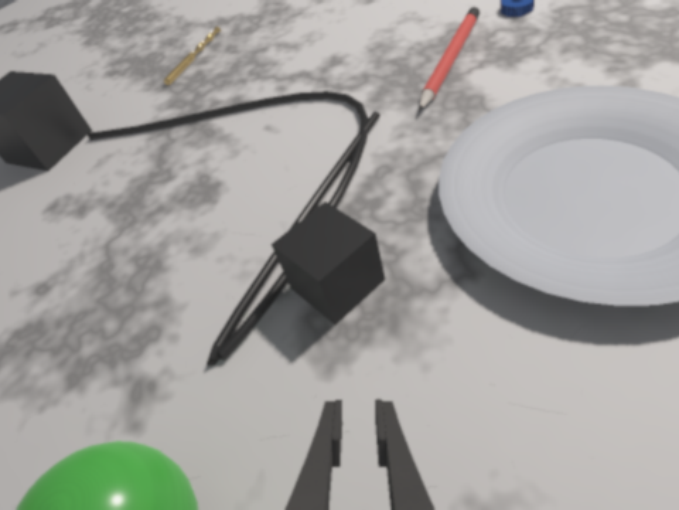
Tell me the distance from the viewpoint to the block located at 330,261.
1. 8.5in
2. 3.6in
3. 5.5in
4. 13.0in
1
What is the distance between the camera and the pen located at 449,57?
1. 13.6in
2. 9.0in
1
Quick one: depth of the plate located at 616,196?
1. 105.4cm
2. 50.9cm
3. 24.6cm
3
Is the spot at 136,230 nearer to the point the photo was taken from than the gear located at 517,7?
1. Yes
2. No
1
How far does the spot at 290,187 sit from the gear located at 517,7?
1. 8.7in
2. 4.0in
1
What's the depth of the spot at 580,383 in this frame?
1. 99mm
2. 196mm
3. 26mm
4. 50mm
2
